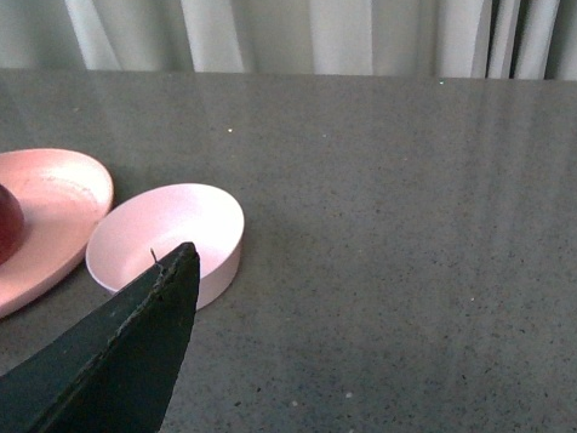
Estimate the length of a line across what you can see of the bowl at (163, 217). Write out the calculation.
Physical size ≈ 12.0 cm
Edges: (96, 227), (239, 253)
Size in the image = √((239 - 96)² + (253 - 227)²) = 145 px
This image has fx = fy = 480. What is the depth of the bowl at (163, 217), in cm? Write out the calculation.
Depth = focal length · physical size / size in the image = 480 · 12.0 / 145 = 39.7 cm
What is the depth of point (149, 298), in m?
0.080
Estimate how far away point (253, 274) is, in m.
0.397
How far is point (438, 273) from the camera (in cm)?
39.8
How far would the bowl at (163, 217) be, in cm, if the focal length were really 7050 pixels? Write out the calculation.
Depth = focal length · physical size / size in the image = 7050 · 12.0 / 145 = 583.4 cm
